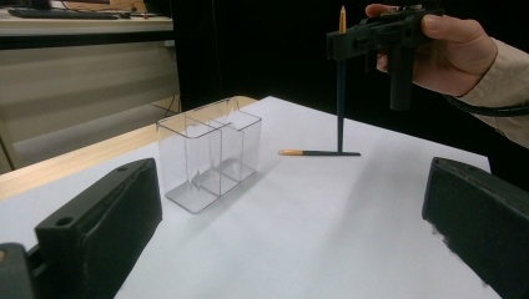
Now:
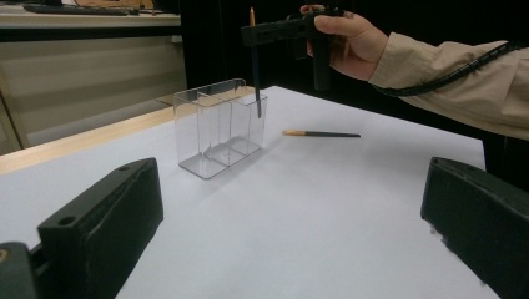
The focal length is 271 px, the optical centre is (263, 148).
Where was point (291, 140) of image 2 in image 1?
[288, 161]
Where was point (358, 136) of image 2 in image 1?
[359, 155]
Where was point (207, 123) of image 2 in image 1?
[195, 154]
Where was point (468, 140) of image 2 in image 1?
[473, 156]
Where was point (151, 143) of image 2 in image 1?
hidden
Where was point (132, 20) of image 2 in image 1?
[124, 24]
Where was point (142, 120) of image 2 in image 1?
[129, 137]
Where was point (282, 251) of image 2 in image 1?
out of view
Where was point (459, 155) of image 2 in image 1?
hidden
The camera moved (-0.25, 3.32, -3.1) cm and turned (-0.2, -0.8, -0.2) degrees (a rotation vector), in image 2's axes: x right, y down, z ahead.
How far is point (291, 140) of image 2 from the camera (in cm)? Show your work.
In image 1: (288, 161)
Lens distortion: small
With the camera's turn undone = (288, 161) rotated by (0.2, 0.8, 0.2) degrees = (292, 160)
Disparity in y = 160 - 140 = 20 px
Pixels from centre = 160 - 148 = 12 px
Depth = (focal length * move down - pixels from centre * move ahead) / disparity = (271 * 3.32 - 12 * (-3.1)) / 20 = (899.72 - (-37.2)) / 20 = 936.92 / 20 = 46.8 cm
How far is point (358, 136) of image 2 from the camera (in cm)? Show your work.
In image 1: (359, 155)
Lens distortion: small
With the camera's turn undone = (359, 155) rotated by (0.2, 0.8, 0.2) degrees = (363, 154)
Disparity in y = 154 - 136 = 18 px
Pixels from centre = 154 - 148 = 6 px
Depth = (focal length * move down - pixels from centre * move ahead) / disparity = (271 * 3.32 - 6 * (-3.1)) / 18 = (899.72 - (-18.6)) / 18 = 918.32 / 18 = 51.0 cm
